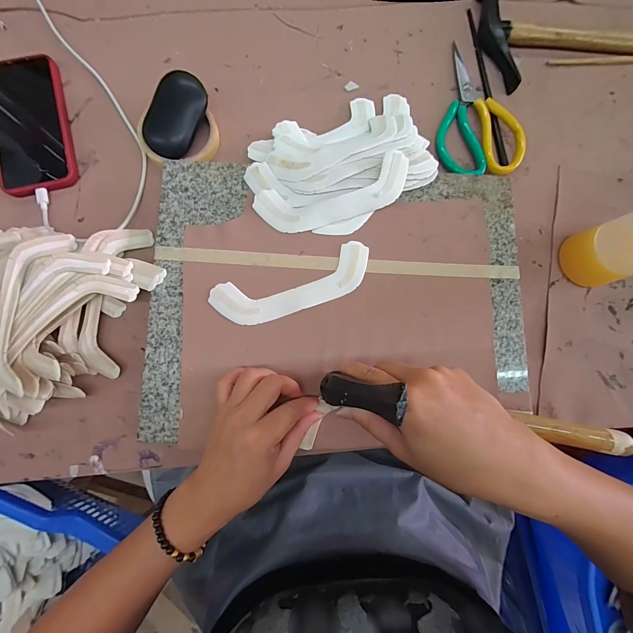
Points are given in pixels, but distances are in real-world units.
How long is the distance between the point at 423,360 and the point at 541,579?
1.870 feet

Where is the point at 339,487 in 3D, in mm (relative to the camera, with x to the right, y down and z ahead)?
(27, 197, 358)

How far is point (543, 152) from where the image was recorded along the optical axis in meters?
0.395

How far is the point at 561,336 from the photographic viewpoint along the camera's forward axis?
13.94 inches

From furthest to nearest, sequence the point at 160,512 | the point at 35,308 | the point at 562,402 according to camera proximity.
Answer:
the point at 562,402, the point at 35,308, the point at 160,512

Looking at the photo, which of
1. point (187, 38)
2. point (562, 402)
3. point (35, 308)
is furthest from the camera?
point (187, 38)

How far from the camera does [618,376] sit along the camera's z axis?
14.02 inches

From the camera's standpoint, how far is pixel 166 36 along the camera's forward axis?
390 mm

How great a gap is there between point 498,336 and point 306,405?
218mm

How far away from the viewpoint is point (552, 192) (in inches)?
15.28

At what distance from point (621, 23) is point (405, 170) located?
39.7cm

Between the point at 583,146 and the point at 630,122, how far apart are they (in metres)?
0.073

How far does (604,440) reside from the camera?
235 millimetres

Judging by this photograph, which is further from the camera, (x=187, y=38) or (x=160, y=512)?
(x=187, y=38)

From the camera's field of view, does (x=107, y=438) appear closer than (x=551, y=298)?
Yes

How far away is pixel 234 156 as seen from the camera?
1.222 ft

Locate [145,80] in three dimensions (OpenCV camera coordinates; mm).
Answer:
(-208, -288, 379)

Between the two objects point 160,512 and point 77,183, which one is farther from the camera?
point 77,183

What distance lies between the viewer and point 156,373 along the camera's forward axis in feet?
1.021

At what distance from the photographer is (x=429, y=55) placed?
15.91 inches

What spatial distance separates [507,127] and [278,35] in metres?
0.310

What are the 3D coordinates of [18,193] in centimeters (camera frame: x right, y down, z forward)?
(-33.7, -13.9, 35.2)

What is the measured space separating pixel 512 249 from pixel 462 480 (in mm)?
268
